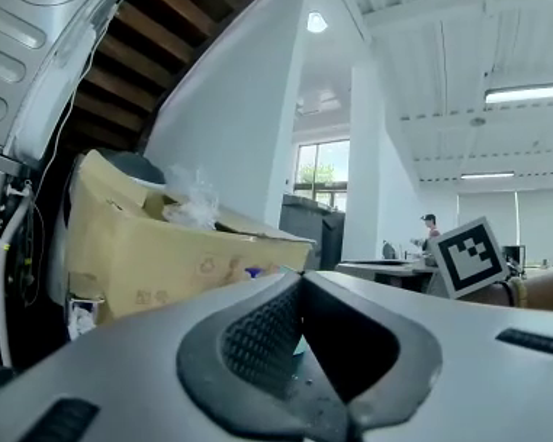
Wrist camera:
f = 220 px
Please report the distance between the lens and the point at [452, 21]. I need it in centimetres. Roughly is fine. Looks like 101 centimetres.
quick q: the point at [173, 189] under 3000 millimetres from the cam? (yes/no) Yes.
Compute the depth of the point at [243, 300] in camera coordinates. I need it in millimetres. Around 88 millimetres.
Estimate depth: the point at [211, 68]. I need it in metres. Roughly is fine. Maybe 1.47 metres.
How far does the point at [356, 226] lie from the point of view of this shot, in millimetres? Roughly 1504 millimetres from the viewpoint.
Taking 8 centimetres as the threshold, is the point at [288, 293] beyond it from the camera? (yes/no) Yes.
